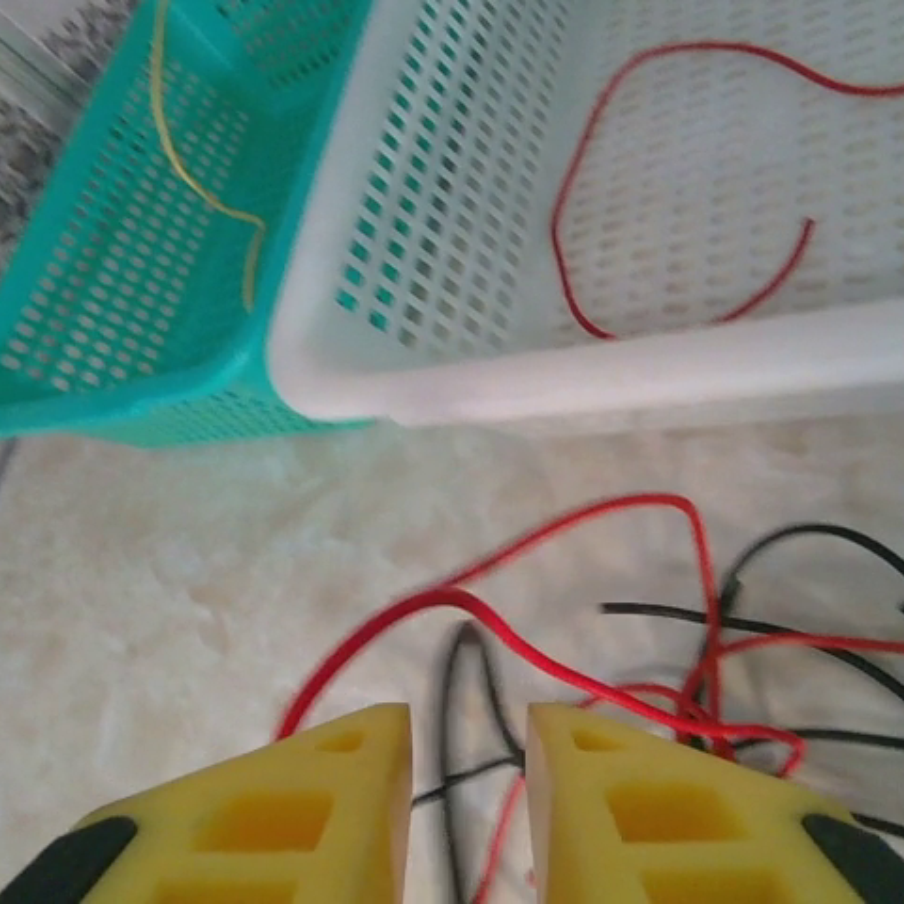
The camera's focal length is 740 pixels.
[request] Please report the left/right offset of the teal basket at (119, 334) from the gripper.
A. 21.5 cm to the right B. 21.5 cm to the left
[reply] B
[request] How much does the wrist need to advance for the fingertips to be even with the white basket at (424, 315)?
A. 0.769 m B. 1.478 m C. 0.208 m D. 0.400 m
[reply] C
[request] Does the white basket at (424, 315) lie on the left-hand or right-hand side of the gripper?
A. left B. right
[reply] A
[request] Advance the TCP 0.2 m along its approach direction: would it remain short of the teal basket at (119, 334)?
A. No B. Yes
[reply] B
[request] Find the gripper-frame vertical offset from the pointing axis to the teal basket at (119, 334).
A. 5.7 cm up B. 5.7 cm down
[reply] B
